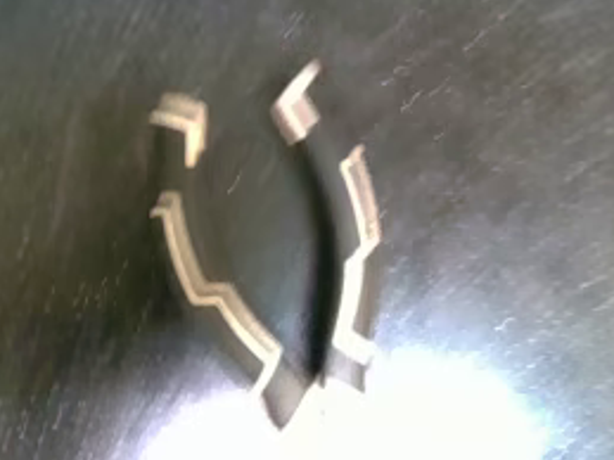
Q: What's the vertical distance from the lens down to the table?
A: It's 0.219 meters up.
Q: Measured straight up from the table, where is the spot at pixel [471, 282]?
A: Its height is 0.000 meters.
